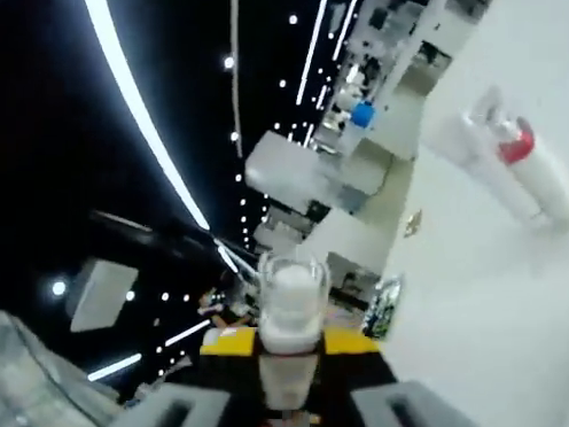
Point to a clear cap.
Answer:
(291, 302)

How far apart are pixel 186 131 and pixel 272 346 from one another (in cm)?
329.1

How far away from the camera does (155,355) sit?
434.0cm

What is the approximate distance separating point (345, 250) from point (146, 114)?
2072mm

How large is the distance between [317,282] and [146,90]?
2.62 metres

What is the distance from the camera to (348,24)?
426.8 cm

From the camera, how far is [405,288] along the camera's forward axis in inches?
16.44

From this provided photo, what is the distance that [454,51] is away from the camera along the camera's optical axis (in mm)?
1239

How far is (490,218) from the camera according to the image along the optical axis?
26.0cm

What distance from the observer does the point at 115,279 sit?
218.8 centimetres

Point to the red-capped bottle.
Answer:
(511, 145)

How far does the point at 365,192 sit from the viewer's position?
3778mm

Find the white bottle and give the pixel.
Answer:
(546, 198)

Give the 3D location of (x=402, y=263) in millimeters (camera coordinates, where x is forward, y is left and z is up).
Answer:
(486, -264, -111)

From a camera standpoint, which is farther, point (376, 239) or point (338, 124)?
point (338, 124)

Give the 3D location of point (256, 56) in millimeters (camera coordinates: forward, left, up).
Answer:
(3233, 462, 2511)

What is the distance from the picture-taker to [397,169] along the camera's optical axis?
3.16 meters

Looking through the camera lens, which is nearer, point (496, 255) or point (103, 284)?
point (496, 255)

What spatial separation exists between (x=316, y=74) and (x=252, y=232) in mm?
4244

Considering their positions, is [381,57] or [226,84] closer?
[226,84]
